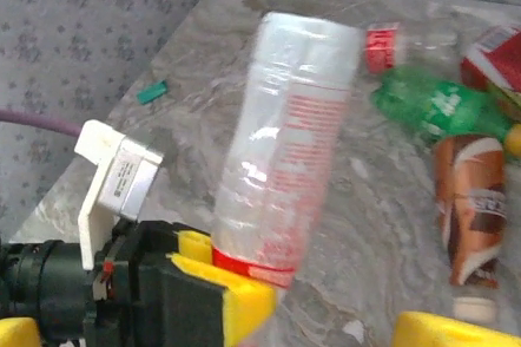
### In this photo, which way should my eyes move to go from the green bottle at column 439, row 109 to the white red-printed bottle at column 305, row 57, right or left?
left

### To widen the gap between the white red-printed bottle at column 305, row 57 and the green bottle at column 439, row 109 by moving only the green bottle at column 439, row 109, should it be shoved left or right in the image?
right

